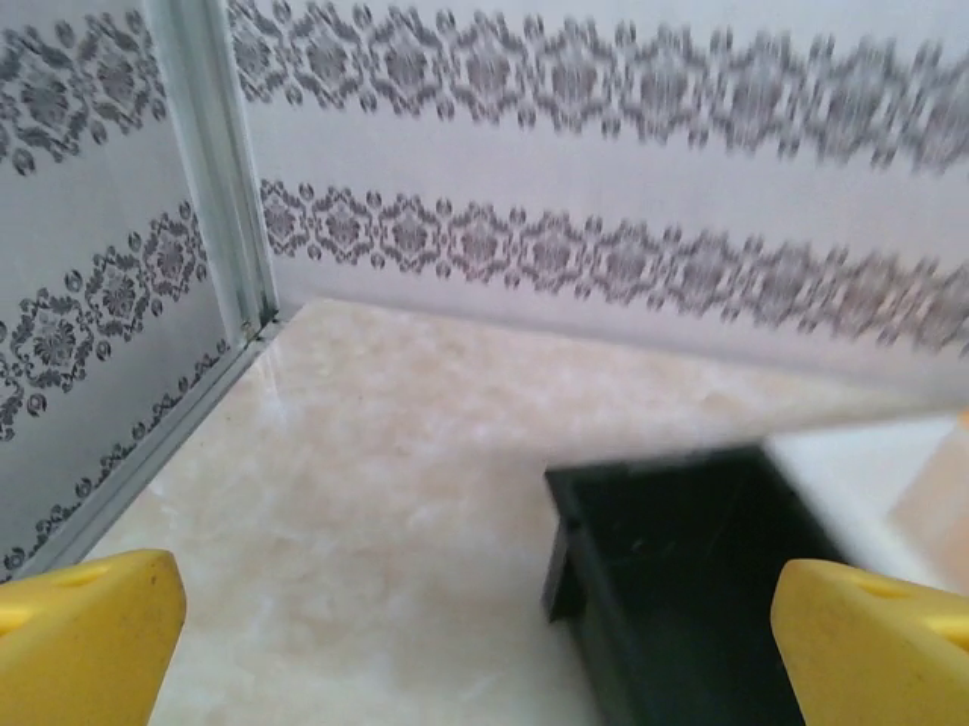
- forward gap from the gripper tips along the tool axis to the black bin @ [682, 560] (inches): 7.4
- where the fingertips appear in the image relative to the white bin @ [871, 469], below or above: below
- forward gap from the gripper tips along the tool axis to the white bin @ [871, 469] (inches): 7.8
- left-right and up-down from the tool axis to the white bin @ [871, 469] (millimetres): right 215 and down 120
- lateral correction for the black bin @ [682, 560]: right
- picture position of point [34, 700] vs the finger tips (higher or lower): lower
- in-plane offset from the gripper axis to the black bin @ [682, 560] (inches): right 4.6 and down 7.0
